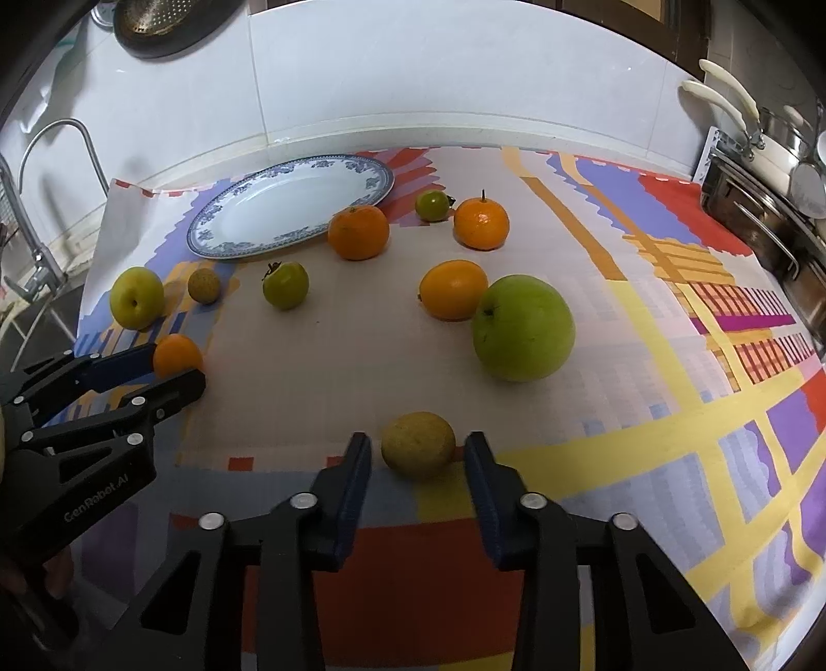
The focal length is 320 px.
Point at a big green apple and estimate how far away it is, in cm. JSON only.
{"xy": [523, 322], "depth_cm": 12.1}
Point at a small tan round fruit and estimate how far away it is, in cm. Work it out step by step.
Position in the image: (419, 443)
Edges: (391, 467), (445, 420)
Size in the image = √((445 - 391)² + (467 - 420)²) = 72 px
Actual size ≈ 2.7 cm
Distance from the camera = focal length × actual size / size in the image = 320 × 2.7 / 72 = 12.0 cm
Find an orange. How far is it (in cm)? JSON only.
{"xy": [360, 229], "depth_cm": 18.8}
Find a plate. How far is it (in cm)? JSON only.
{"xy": [288, 203], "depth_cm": 27.1}
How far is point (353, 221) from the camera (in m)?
0.19
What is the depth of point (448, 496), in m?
0.12
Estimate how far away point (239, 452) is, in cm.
12.7
